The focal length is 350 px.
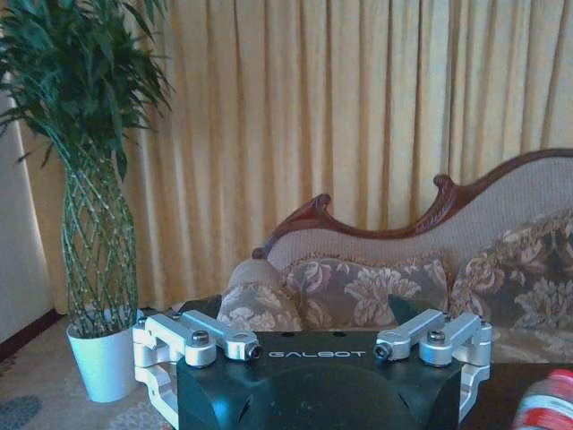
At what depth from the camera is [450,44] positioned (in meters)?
1.974

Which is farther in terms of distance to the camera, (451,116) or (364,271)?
(451,116)

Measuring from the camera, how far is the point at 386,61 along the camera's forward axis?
6.609ft

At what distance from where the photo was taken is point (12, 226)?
80.75 inches

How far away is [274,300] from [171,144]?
1316 millimetres

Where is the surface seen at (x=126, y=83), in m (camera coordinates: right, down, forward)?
(-0.673, -0.566, 1.460)

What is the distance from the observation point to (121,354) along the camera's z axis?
63.27 inches

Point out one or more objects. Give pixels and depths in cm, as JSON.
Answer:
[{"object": "potted plant", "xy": [94, 179], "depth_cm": 150.1}]

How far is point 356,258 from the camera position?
1530 mm

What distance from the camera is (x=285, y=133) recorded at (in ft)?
6.938

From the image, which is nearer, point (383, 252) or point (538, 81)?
point (383, 252)

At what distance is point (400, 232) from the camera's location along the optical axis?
1.677m

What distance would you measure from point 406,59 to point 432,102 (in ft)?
0.944

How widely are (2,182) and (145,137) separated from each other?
823 millimetres

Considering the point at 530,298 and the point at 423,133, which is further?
the point at 423,133

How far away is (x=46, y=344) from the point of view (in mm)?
2104

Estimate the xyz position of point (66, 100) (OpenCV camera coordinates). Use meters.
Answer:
(-0.853, -0.457, 1.346)

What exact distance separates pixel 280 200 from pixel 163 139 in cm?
80.6
